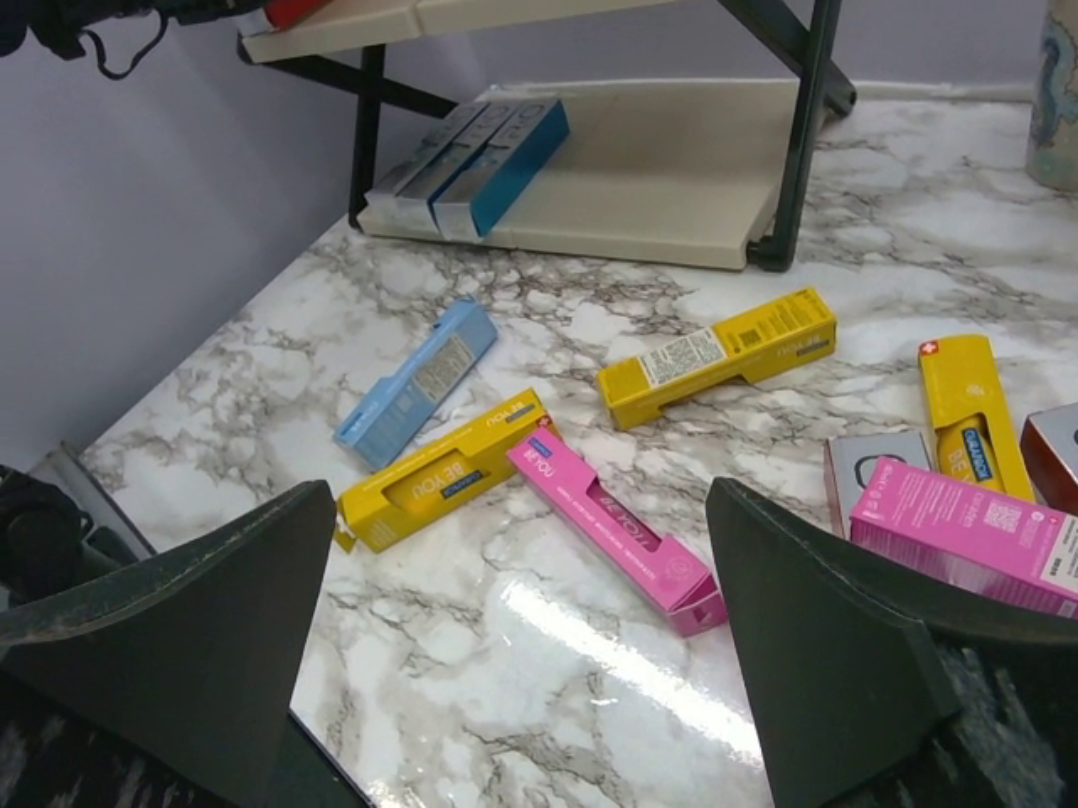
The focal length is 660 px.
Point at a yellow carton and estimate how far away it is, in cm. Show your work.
Position in the image: (787, 332)
Edges: (607, 404), (833, 315)
Size in the image = √((833 − 607)² + (404 − 315)²) = 243 px
True size ≈ 15.7 cm
Distance = focal length × true size ÷ size in the image = 660 × 15.7 ÷ 243 = 42.6 cm
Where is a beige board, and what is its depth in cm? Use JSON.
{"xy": [664, 175], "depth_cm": 60.9}
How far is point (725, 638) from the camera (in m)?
0.36
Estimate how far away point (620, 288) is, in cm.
57.0
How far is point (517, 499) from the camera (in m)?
0.47
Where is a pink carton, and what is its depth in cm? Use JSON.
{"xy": [667, 573], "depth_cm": 35.2}
